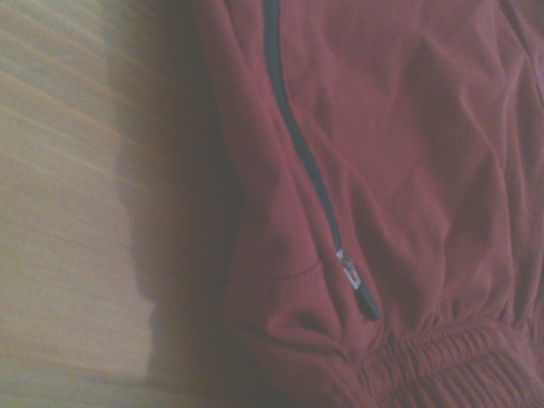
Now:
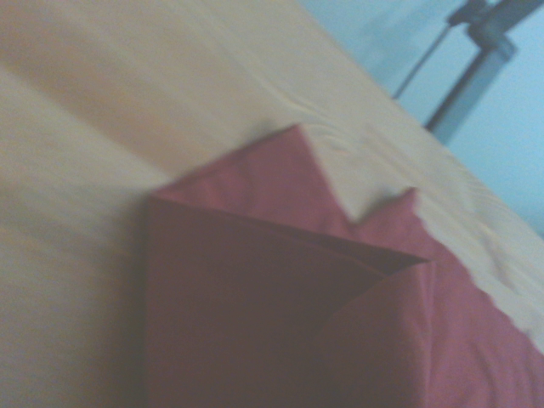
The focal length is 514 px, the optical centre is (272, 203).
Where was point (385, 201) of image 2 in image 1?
out of view
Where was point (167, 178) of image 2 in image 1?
out of view
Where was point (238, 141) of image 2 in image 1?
out of view
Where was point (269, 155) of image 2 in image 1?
out of view
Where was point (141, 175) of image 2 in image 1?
out of view
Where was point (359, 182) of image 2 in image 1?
out of view
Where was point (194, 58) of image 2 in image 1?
out of view
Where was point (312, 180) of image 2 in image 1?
out of view
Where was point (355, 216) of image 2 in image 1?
out of view
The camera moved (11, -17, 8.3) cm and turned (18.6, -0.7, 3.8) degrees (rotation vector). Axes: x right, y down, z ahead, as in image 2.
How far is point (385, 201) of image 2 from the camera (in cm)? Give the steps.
In image 1: out of view, so can't triangulate
Depth ≈ 39.0 cm
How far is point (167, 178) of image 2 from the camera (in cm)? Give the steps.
In image 1: out of view, so can't triangulate
Depth ≈ 25.4 cm
